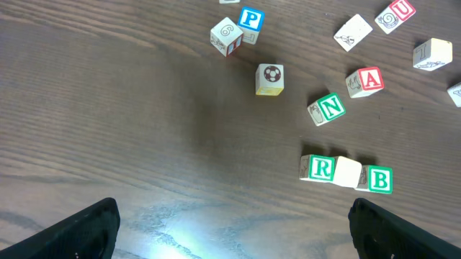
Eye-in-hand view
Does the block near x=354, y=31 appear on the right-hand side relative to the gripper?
yes

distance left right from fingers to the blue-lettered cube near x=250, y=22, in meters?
0.023 meters to the right

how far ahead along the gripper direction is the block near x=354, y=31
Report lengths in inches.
about 10.3 inches

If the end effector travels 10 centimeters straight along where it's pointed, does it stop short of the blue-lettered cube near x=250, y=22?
yes

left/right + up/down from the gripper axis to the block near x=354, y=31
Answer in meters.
0.162 meters to the right, 0.054 meters up

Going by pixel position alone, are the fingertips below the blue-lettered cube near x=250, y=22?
yes

